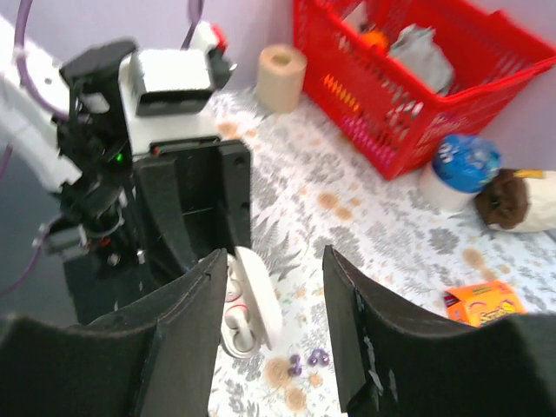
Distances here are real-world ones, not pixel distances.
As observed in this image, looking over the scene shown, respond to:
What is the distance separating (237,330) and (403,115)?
0.499 m

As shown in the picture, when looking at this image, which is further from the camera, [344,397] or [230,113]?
[230,113]

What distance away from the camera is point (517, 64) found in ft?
2.132

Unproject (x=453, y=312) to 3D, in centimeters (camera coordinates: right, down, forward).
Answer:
(28.5, 16.2, 54.9)

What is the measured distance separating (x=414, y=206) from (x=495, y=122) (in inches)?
10.50

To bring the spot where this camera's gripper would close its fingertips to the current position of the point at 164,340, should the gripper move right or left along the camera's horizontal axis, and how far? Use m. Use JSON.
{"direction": "left", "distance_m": 0.022}

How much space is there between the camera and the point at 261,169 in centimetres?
70.4

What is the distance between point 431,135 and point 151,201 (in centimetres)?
53.5

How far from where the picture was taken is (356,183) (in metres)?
0.703

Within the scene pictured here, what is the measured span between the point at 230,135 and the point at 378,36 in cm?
42.4

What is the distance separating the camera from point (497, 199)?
630mm

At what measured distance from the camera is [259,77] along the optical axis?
76.3 centimetres

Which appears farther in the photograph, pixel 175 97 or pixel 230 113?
pixel 230 113

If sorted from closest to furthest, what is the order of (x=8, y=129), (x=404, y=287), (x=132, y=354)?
(x=132, y=354)
(x=8, y=129)
(x=404, y=287)

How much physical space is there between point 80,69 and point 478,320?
1.955 ft

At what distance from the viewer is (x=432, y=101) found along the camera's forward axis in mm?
495

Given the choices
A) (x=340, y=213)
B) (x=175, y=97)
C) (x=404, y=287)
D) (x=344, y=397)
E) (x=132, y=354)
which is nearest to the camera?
(x=132, y=354)

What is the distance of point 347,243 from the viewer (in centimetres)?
62.3

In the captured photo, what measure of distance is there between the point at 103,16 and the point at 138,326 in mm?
753

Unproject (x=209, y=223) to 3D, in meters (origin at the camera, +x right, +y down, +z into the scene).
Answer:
(-0.052, 0.009, 0.261)

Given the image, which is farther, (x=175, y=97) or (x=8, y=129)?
(x=8, y=129)

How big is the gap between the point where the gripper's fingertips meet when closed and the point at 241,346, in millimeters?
86

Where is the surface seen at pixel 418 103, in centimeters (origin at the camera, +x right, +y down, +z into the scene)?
(22.0, -17.0, 53.3)

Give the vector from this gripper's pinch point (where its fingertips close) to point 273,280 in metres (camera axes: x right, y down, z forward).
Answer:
(-0.007, 0.095, 0.424)

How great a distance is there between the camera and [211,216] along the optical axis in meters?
0.259

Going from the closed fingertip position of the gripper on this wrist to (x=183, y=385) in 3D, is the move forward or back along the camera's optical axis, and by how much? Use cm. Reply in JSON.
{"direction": "back", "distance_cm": 6.7}

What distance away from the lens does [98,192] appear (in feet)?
1.607
